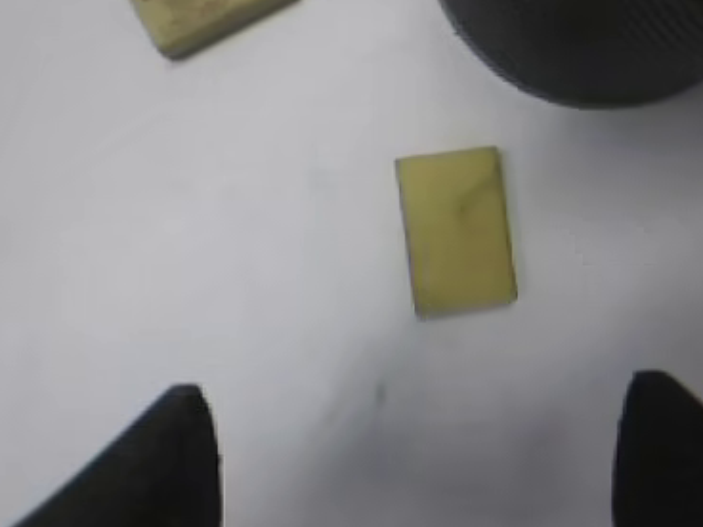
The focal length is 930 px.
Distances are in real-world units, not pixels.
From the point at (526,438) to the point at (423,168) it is 6.1 cm.
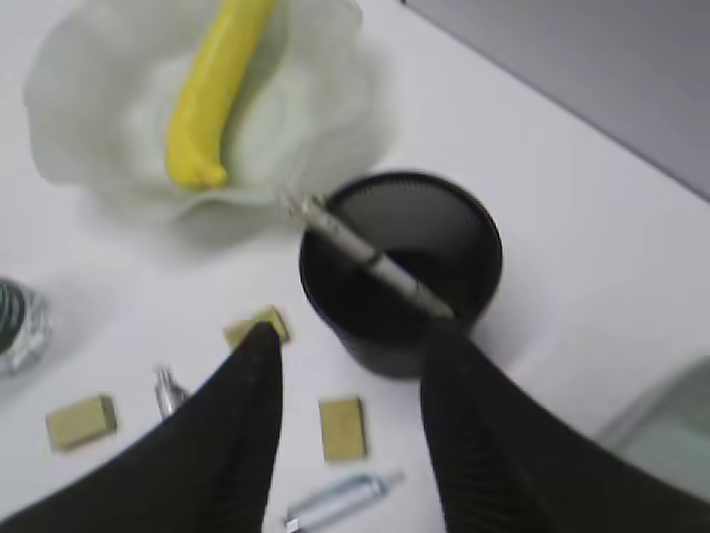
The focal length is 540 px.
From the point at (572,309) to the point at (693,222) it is 8.7 cm.
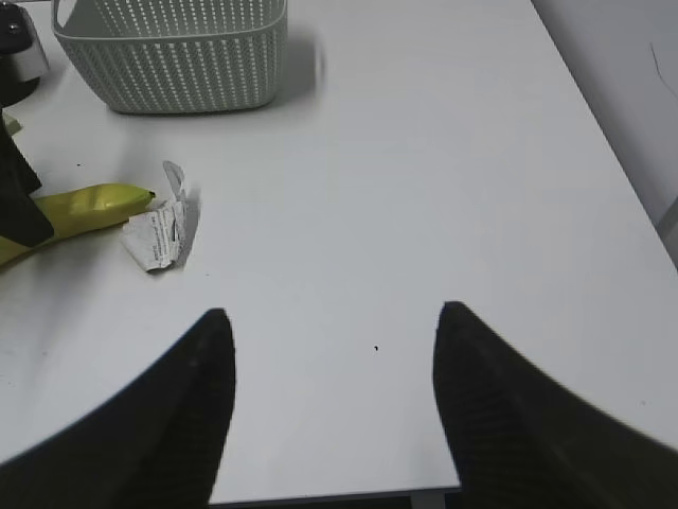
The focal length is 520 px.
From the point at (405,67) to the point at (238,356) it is 35.8 cm.
